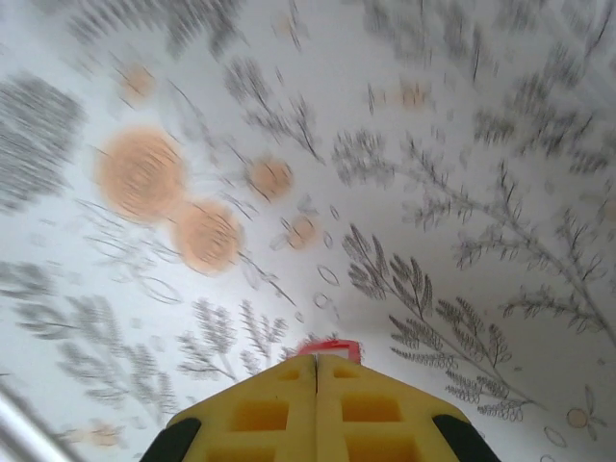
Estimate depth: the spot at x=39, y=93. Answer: About 169 mm from the camera.
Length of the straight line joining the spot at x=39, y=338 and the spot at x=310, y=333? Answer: ~123 mm
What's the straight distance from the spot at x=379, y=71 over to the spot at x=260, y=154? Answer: Just about 62 mm.
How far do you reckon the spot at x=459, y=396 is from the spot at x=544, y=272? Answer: That's roughly 63 mm.
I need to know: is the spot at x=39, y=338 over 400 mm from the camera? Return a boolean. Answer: false
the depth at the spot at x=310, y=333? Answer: About 162 mm.
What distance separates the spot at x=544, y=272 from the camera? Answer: That's 157 mm.
